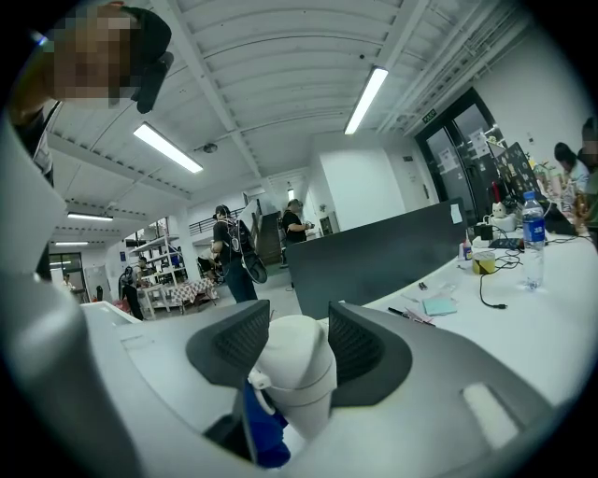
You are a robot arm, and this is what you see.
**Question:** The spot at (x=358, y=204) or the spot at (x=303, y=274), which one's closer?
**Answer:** the spot at (x=303, y=274)

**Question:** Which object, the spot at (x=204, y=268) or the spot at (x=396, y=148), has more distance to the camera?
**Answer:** the spot at (x=204, y=268)

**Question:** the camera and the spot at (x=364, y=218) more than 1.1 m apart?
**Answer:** yes

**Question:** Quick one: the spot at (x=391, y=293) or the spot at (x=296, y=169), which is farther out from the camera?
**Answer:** the spot at (x=296, y=169)

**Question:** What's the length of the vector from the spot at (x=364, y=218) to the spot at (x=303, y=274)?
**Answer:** 2.30 m

